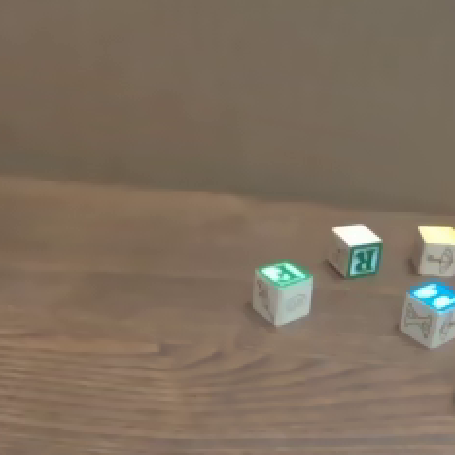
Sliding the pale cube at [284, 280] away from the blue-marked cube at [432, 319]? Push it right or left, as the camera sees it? Left
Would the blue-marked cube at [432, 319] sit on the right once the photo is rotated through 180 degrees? No
